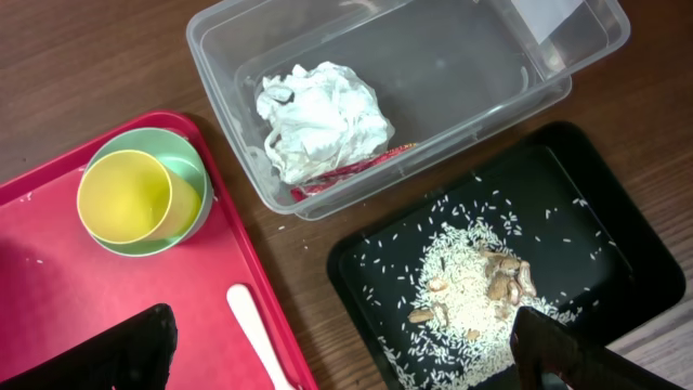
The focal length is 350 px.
Question: Robot self-check: advance 11 cm in gripper direction; still short of the white plastic fork seen at 239,297? True or false?
Answer: True.

Question: Quick one: is the white plastic fork seen at 239,297 leftward of the tool tip? True or false?
Answer: True.

Question: What advance is still needed to bring the fingertips level with the yellow-green cup seen at 138,204? No need to be exact.
Answer: Around 22 cm.

Question: Would the gripper have to move left or right to meet the red serving tray seen at 76,288?
Answer: Left.

